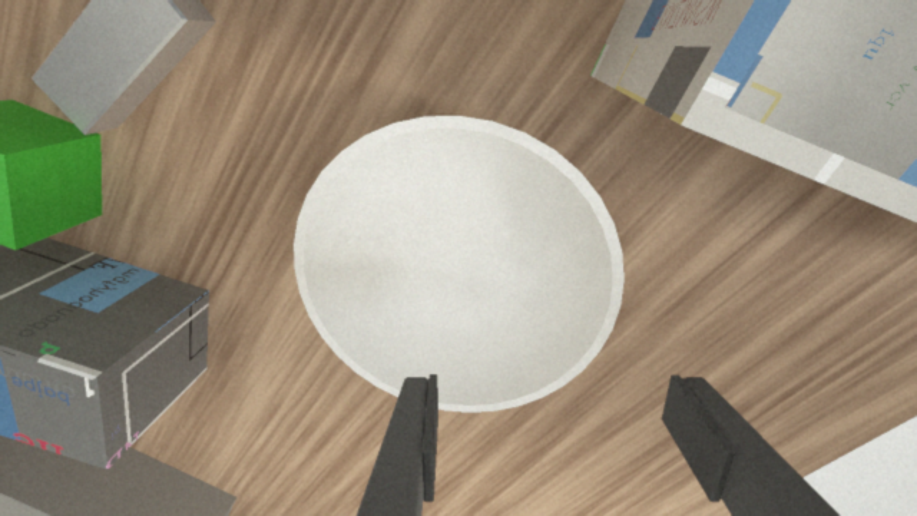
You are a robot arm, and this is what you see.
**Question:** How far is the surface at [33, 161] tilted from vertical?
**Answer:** roughly 0°

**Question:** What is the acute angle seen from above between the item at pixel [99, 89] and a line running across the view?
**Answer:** roughly 35°

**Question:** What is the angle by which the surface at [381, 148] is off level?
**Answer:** roughly 60°

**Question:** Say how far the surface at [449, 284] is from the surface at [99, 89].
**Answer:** roughly 5 inches

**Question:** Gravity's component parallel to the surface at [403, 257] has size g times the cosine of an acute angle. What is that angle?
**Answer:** roughly 90°

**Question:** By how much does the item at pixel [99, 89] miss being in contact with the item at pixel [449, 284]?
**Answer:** roughly 2 inches

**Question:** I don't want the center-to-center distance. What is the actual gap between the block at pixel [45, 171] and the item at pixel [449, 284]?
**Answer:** roughly 3 inches

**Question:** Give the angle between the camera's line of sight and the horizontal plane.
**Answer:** roughly 63°

